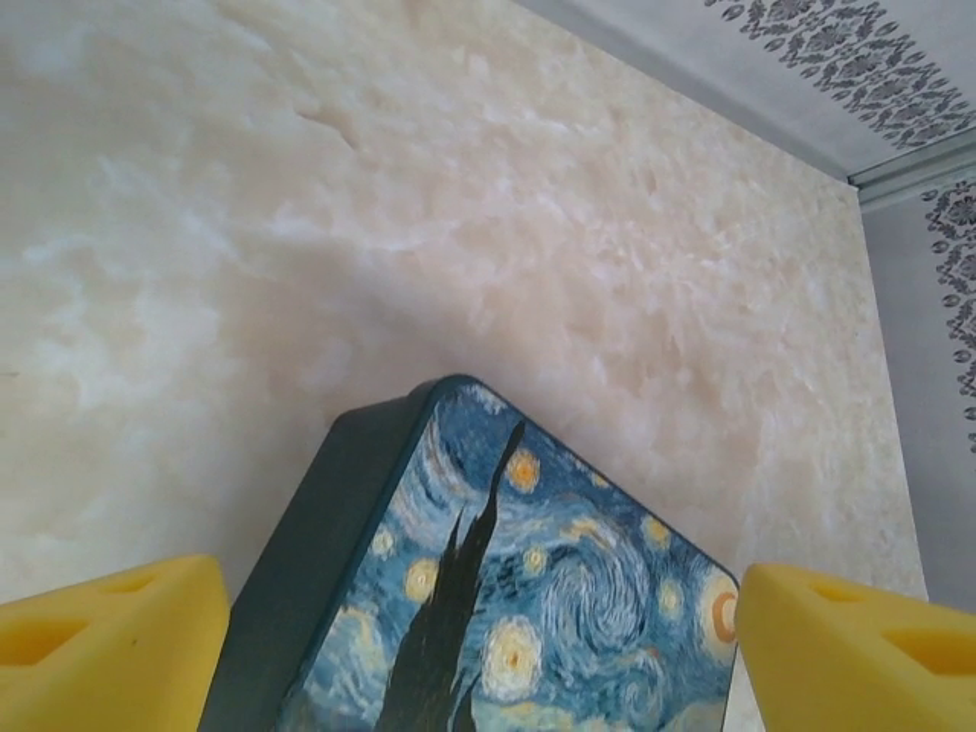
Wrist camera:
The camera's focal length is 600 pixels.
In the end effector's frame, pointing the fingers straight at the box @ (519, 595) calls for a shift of 1.1 centimetres to the right and 6.8 centimetres down.
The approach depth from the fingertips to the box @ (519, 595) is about 6.3 centimetres.
